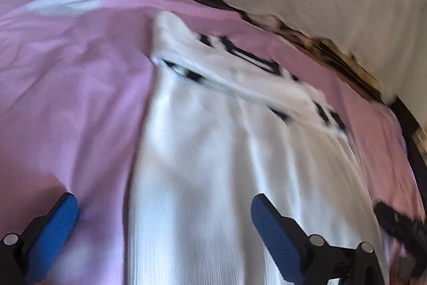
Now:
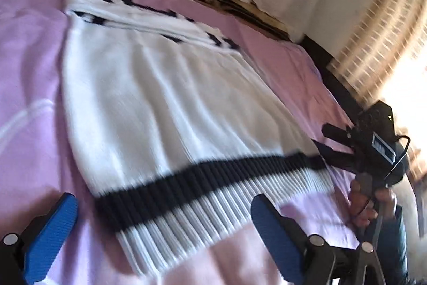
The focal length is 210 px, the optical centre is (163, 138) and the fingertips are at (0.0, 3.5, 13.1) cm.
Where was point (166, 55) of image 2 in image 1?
[274, 151]
